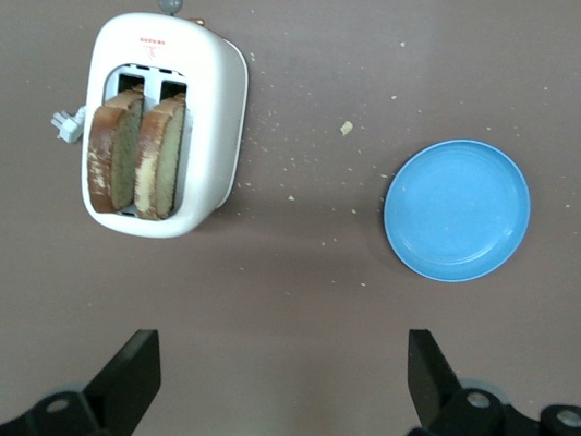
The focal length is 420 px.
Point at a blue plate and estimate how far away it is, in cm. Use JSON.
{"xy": [457, 209], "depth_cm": 58.8}
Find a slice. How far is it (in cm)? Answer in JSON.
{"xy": [113, 138], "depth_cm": 34.8}
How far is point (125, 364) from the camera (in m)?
0.125
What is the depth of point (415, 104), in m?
0.567
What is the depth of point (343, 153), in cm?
57.8
